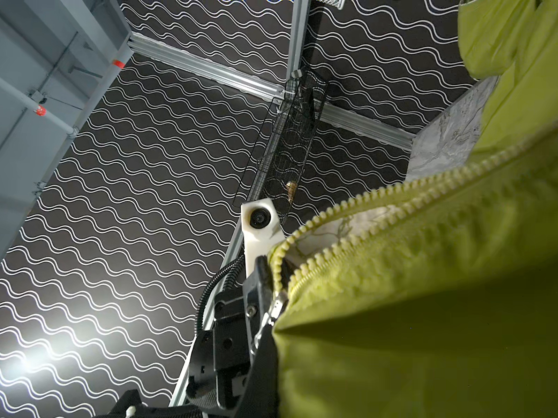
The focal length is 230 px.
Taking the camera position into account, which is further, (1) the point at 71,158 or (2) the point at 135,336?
(1) the point at 71,158

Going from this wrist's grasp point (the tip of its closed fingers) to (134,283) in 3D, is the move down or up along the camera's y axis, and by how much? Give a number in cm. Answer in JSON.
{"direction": "down", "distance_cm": 13.2}

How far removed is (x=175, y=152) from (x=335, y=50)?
0.51m

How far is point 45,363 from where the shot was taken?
56.4 centimetres

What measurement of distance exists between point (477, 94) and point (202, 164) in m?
0.67

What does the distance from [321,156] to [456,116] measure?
1.119ft

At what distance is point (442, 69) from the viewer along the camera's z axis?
1.673ft

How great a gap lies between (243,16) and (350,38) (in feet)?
0.87

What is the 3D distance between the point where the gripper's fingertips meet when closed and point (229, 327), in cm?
9.2

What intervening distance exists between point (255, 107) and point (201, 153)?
22.2 centimetres

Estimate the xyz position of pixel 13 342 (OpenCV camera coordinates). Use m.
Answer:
(-0.640, 0.302, 0.567)

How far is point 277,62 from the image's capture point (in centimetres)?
65.3

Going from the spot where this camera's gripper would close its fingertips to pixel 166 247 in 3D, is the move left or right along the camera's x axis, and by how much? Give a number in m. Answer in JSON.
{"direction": "left", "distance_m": 0.303}

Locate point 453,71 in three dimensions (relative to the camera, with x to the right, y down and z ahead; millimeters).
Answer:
(380, -282, 505)

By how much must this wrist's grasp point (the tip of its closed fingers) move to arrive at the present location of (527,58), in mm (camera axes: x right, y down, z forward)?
(300, -217, 183)

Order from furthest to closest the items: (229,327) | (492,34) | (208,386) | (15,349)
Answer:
(15,349)
(492,34)
(208,386)
(229,327)

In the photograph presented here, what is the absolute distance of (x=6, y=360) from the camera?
560 mm

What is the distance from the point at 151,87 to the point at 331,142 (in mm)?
593

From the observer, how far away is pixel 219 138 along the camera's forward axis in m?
0.71

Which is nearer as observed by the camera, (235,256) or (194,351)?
(194,351)

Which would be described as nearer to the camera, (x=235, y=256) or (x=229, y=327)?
(x=229, y=327)

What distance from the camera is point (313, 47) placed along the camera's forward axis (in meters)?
0.58

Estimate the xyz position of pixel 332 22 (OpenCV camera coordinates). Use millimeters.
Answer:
(117, -385, 506)

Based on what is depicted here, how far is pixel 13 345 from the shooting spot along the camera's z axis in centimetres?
56.6

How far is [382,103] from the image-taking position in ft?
2.15

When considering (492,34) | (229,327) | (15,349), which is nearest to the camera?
(229,327)

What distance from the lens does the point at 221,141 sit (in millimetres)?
711
